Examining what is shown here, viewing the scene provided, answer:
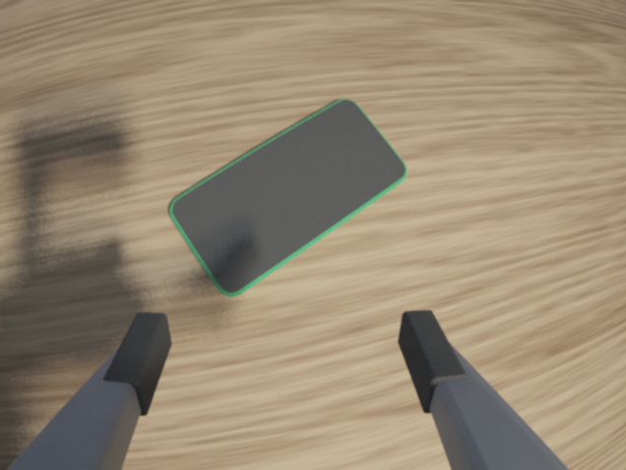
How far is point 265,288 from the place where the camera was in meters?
0.258

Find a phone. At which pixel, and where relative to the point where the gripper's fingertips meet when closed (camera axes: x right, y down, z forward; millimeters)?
[286, 195], offset (-9, -51, 153)

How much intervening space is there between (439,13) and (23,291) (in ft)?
1.335

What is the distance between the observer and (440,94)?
0.313m

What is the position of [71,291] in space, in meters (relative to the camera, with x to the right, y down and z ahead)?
(-0.155, 0.037, 0.236)

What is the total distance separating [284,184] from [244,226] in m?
0.038

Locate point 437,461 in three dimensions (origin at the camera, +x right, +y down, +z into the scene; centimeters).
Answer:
(8.7, 15.4, 24.9)

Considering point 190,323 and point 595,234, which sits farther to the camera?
point 595,234

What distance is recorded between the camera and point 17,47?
0.267 meters

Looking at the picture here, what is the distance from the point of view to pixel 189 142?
27.1cm

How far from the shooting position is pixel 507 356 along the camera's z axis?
0.897 ft

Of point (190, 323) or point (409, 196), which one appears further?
point (409, 196)

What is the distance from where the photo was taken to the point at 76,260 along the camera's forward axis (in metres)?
0.241

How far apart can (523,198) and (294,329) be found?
20.6cm

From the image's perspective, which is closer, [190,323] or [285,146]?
[190,323]

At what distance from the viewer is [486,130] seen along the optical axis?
0.313 m

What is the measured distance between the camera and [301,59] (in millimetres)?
300

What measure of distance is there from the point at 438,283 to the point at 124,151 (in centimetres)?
23.3
